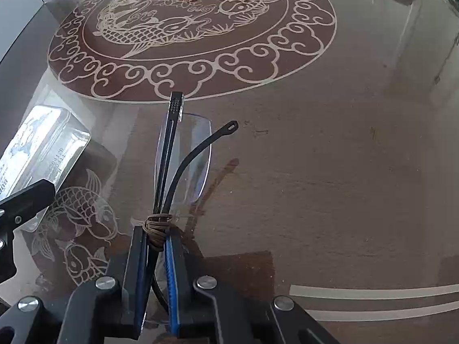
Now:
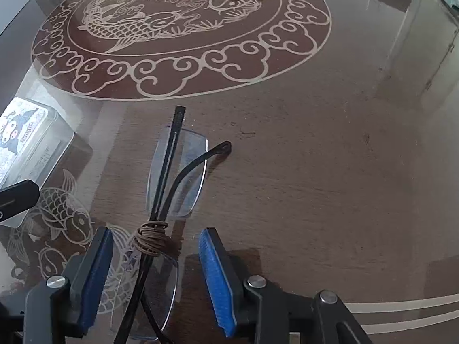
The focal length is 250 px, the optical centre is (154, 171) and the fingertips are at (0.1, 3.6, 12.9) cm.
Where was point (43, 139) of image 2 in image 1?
[57, 140]
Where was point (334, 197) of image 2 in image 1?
[344, 189]
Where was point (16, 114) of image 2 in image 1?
[34, 119]
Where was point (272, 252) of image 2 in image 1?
[288, 241]
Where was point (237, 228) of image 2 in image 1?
[255, 219]
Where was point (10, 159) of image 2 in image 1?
[25, 161]
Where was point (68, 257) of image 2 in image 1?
[93, 252]
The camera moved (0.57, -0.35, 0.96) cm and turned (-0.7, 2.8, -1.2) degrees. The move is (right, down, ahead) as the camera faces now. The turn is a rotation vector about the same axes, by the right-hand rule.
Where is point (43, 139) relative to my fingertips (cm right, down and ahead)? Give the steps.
Same point in image 1: (57, 140)
Lens distortion: too large to triangulate
Depth by eye ≈ 15.7 cm
Right of the camera ≈ -7.5 cm
Down from the camera ≈ -2.1 cm
From the fingertips = (right, down, depth) - fingertips = (-7.5, -2.1, 15.7) - (0.1, 3.6, 12.9) = (-7.6, -5.7, 2.8) cm
Between the fingers? no
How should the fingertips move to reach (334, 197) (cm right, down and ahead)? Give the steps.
Same point in image 1: (344, 189)
Lens distortion: too large to triangulate
Depth by eye ≈ 11.7 cm
Right of the camera ≈ 10.5 cm
Down from the camera ≈ 1.6 cm
From the fingertips = (right, down, depth) - fingertips = (10.5, 1.6, 11.7) - (0.1, 3.6, 12.9) = (10.4, -2.0, -1.2) cm
Between the fingers? no
